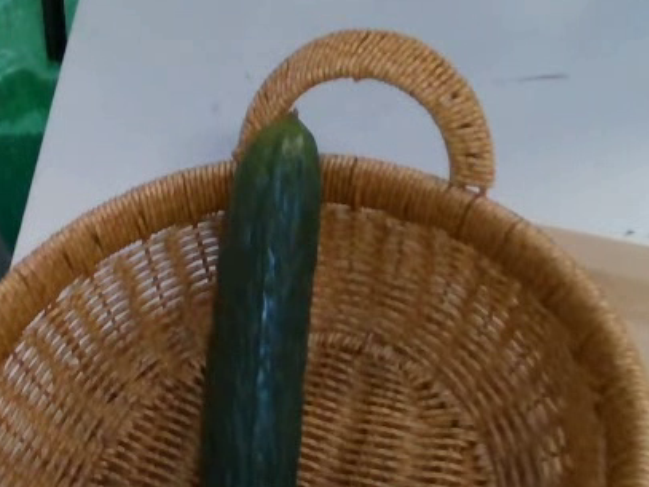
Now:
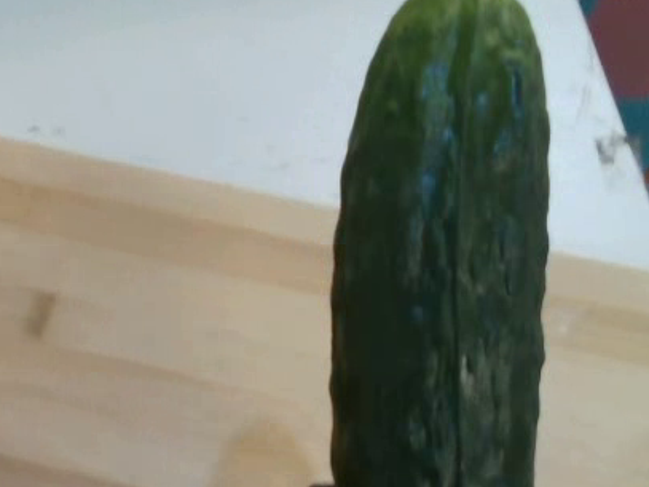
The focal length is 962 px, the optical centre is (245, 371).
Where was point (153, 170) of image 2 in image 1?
out of view
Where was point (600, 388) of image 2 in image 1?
out of view
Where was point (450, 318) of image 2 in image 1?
out of view
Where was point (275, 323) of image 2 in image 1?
out of view
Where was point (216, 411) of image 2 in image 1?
out of view
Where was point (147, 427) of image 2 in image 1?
out of view
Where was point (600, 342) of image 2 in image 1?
out of view
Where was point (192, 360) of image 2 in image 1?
out of view
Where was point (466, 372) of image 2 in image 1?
out of view
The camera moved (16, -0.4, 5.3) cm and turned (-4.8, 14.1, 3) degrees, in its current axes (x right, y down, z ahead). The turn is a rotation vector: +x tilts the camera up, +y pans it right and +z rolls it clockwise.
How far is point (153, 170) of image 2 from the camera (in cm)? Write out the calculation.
Same point in image 1: out of view, so can't triangulate
Depth: about 41.3 cm
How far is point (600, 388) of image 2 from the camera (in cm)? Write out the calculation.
Same point in image 1: out of view, so can't triangulate
Depth: about 36.2 cm
